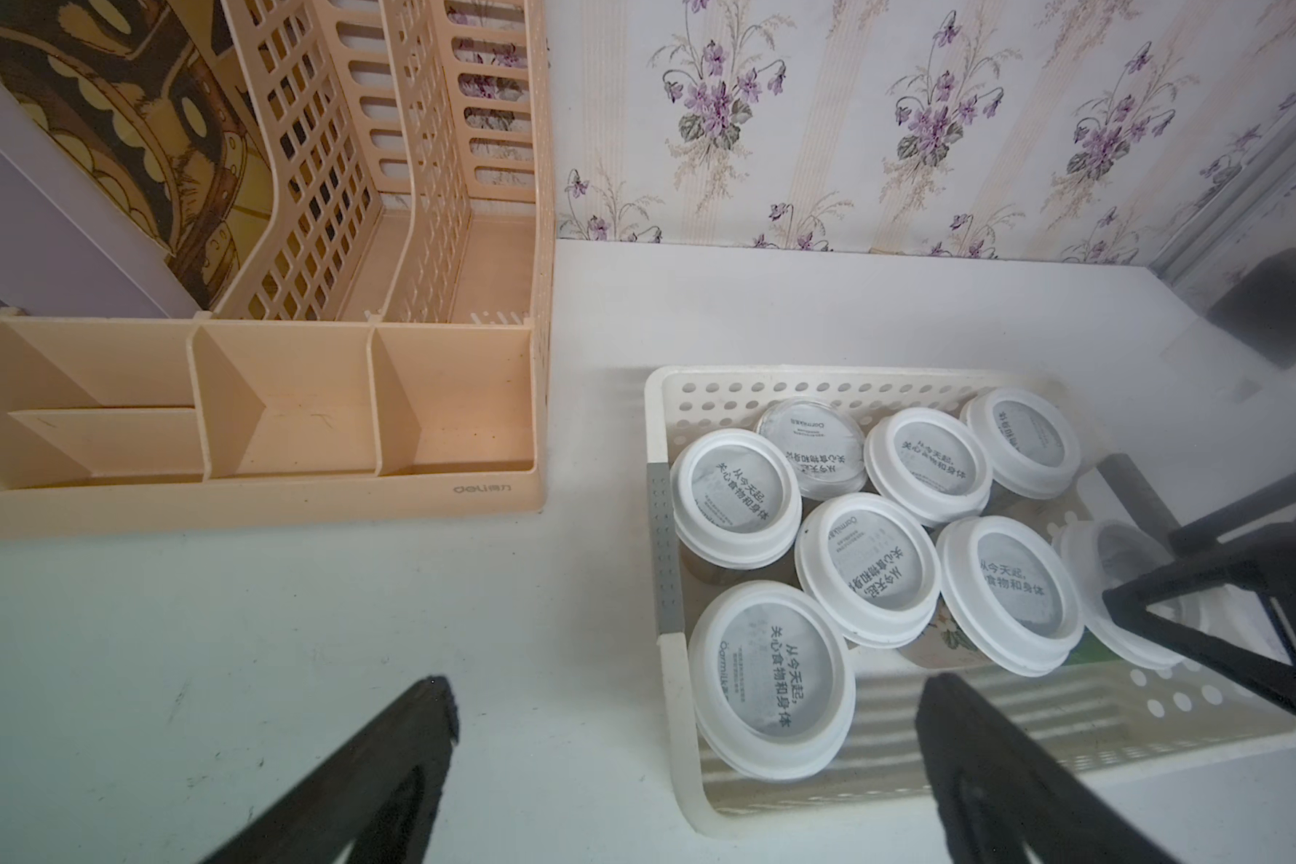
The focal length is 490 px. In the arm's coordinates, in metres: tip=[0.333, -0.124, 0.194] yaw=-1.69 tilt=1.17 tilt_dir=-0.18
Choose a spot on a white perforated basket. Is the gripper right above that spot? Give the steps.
White perforated basket: at (754, 386)
Spot straight below the gripper: (631, 793)
Offset right in the picture ≈ 0.058 m
Offset up in the picture ≈ 0.190 m
Picture right, in the arm's axes = (cos(yaw), sin(yaw)) = (cos(-1.69), sin(-1.69)) = (-0.119, -0.993)
Picture up, in the arm's axes = (-sin(yaw), cos(yaw)) = (0.993, -0.119)
Move = offset right × picture right + offset up × picture up = 0.058 × (-0.119, -0.993) + 0.190 × (0.993, -0.119) = (0.182, -0.080) m
Goal = tip + move = (0.333, -0.124) + (0.182, -0.080) = (0.515, -0.204) m
Length of the move = √(0.182² + (-0.080)²) = 0.199 m
Lined up (within 0.02 m)? 0.199 ≥ 0.02, so no
